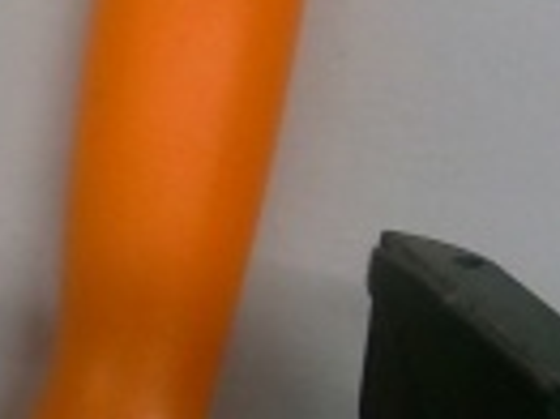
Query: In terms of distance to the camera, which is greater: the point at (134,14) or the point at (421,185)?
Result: The point at (421,185).
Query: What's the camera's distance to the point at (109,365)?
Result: 4.1 inches.
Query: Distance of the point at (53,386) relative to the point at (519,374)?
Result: 2.0 inches.
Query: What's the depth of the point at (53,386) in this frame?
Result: 4.1 inches.
